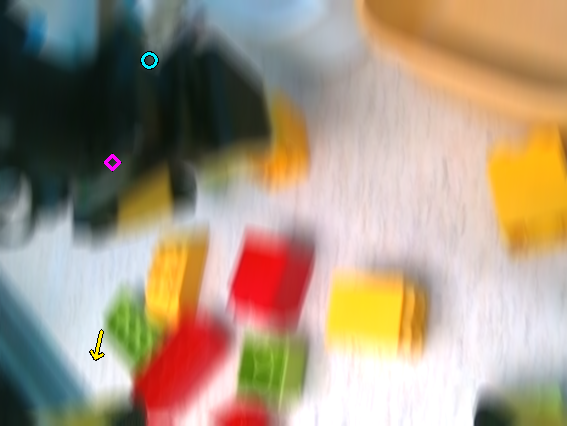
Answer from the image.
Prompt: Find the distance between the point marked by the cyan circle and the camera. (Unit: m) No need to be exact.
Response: 0.20 m

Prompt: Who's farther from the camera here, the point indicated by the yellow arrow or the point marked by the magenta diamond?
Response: the point indicated by the yellow arrow

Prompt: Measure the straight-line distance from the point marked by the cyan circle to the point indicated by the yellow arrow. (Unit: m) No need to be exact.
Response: 0.25 m

